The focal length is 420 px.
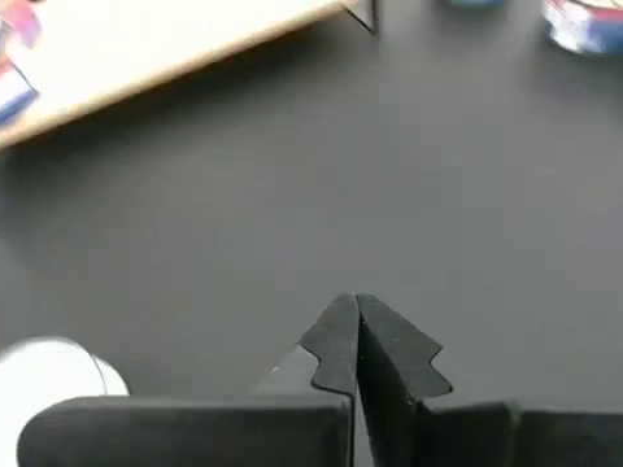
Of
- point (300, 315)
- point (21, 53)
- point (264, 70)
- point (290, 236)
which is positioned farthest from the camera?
point (264, 70)

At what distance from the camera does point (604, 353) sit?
20.9 cm

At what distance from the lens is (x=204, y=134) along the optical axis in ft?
1.171

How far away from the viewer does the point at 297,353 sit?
0.232 feet

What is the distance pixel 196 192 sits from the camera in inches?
12.60

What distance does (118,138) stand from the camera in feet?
1.224

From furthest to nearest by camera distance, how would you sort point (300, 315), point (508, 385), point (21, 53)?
1. point (21, 53)
2. point (300, 315)
3. point (508, 385)

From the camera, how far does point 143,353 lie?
9.93 inches

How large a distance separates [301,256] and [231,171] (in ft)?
0.325

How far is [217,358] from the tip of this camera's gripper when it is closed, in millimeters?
158

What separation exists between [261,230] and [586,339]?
0.658 ft

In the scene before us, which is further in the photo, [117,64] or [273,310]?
[117,64]

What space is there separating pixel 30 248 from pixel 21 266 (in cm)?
1.5

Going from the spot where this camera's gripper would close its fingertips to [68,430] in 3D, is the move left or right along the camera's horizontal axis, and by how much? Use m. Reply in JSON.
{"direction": "left", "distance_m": 0.032}

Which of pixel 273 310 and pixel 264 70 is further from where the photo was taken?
pixel 264 70

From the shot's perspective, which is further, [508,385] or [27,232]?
[27,232]

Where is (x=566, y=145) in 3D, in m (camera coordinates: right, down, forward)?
(0.178, -0.061, 0.289)

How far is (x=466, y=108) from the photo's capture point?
1.067 feet

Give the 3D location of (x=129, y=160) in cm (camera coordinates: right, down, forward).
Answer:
(-15.2, -6.1, 35.4)

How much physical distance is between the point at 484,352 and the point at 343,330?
17.0 cm

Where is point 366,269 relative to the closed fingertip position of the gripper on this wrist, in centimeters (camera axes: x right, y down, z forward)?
(2.2, 0.3, 15.1)

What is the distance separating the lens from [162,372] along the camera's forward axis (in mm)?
243

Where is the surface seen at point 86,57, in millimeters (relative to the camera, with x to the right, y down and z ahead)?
(-194, -152, 366)

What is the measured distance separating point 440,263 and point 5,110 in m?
0.333

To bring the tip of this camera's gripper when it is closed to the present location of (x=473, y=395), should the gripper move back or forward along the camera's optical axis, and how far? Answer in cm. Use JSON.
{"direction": "back", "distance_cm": 5.1}

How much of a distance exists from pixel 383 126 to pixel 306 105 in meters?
0.071

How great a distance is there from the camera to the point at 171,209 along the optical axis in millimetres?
315
